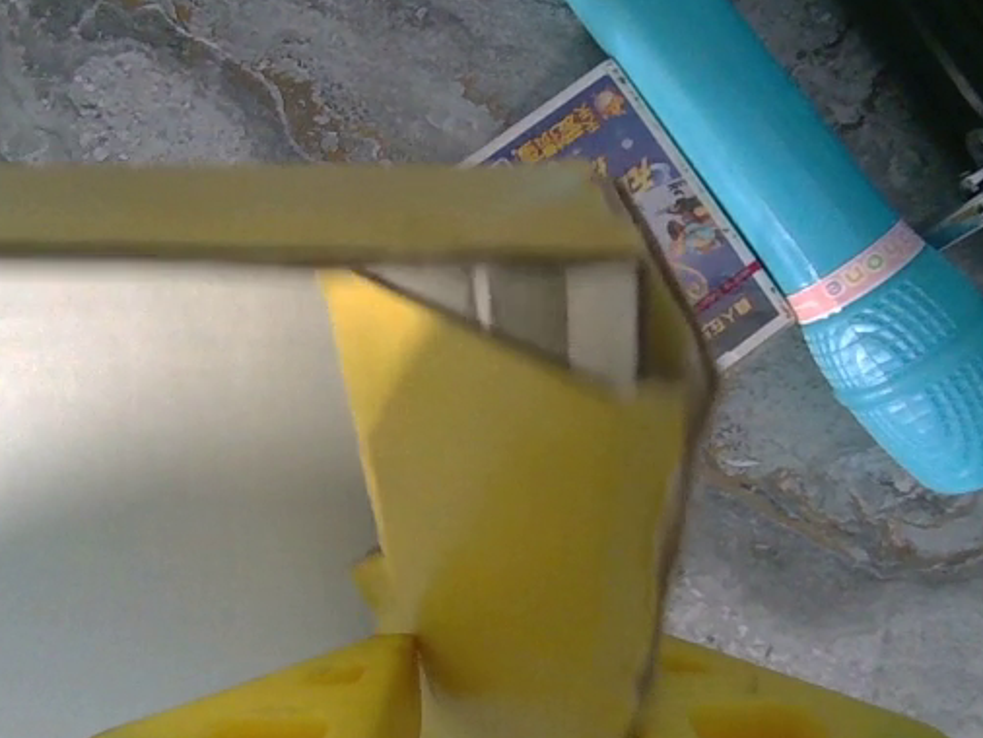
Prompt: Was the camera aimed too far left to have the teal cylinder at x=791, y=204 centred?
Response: Yes

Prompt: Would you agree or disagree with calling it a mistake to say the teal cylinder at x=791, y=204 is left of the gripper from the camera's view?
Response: Agree

